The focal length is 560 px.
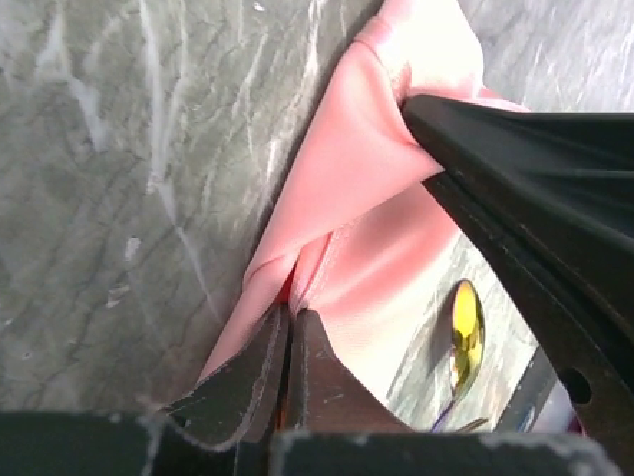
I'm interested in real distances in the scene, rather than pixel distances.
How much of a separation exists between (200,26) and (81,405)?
0.263 feet

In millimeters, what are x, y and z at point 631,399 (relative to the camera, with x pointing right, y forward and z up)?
(62, 109, -32)

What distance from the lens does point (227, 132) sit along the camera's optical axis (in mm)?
122

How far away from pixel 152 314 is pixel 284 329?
29mm

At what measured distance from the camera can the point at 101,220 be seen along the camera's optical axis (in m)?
0.106

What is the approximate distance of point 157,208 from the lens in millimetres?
115

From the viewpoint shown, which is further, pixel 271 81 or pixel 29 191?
pixel 271 81

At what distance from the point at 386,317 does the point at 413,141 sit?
60 millimetres

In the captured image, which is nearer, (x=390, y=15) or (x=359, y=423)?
(x=359, y=423)

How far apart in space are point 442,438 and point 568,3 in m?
0.268

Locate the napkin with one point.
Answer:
(363, 215)

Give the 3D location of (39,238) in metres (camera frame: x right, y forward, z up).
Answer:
(-0.048, 0.097, 0.000)

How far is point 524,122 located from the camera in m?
0.144

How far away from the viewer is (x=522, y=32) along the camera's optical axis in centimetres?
22.2

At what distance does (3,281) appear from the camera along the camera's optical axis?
9.5 centimetres

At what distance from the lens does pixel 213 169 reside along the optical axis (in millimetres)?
123

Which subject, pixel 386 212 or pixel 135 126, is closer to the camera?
pixel 135 126

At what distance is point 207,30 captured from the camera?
0.361 feet
